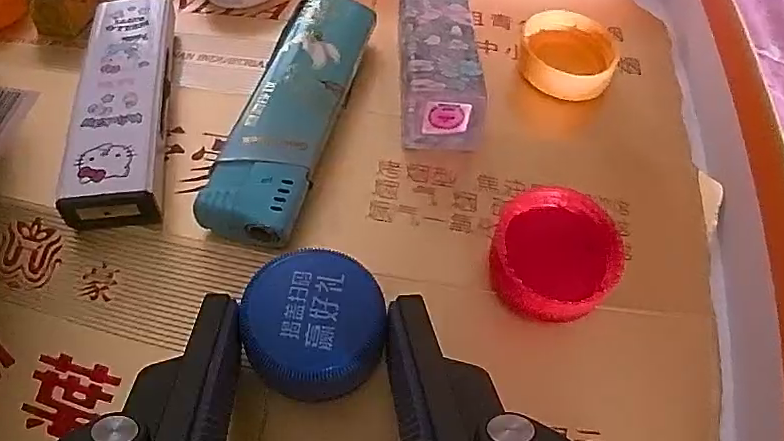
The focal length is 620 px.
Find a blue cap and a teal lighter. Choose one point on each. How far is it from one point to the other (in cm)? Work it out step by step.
Blue cap: at (315, 309), depth ≈ 11.8 cm
Teal lighter: at (254, 196), depth ≈ 13.7 cm
Offset in the image plane ≈ 2.5 cm
Depth offset = 13.7 − 11.8 = 1.9 cm
Straight-line distance = √(offset in the image plane² + depth offset²) = √(2.5² + 1.9²) = 3.1 cm
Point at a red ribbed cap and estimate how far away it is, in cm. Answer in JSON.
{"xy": [554, 246], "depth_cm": 12.9}
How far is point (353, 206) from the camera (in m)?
0.148
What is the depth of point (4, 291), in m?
0.138
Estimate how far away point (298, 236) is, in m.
0.144
